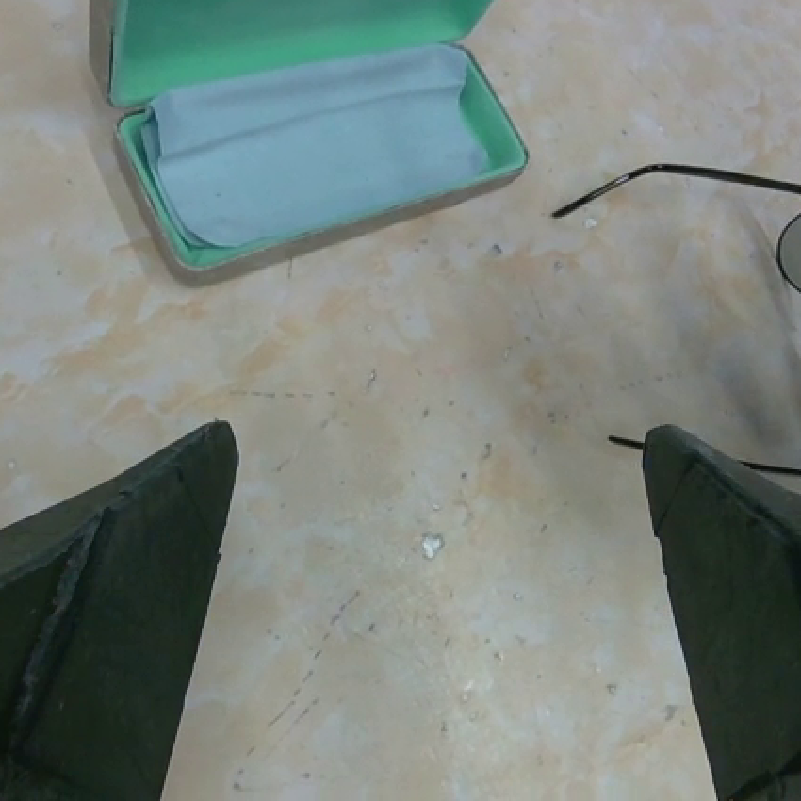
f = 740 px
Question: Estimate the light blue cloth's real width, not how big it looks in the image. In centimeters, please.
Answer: 6.2 cm.

